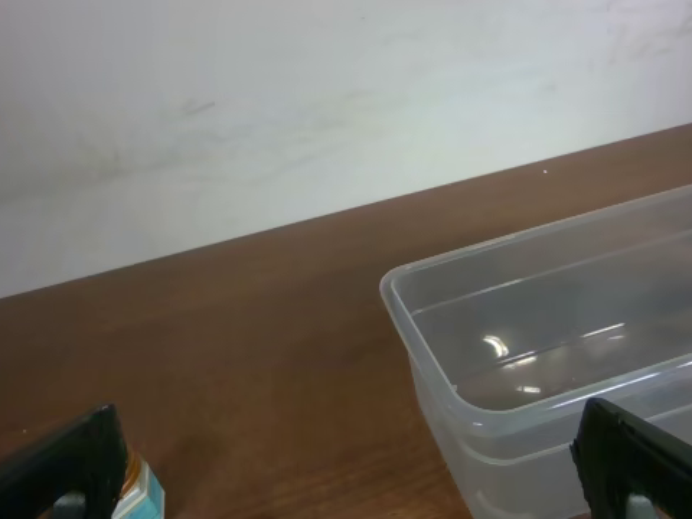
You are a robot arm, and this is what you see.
line length the spot at [498, 146] to the spot at [315, 49] (cm): 27.5
range to the spot at [630, 332] (cm): 33.8
the spot at [149, 453] depth estimate (cm): 32.7
farther of the spot at [513, 42] and the spot at [33, 420]: spot at [513, 42]
the spot at [498, 146] camera distance (cm): 63.3
farther from lens, the spot at [477, 459] or the spot at [315, 49]: spot at [315, 49]
the spot at [630, 332] → the spot at [33, 420] length (cm): 47.3
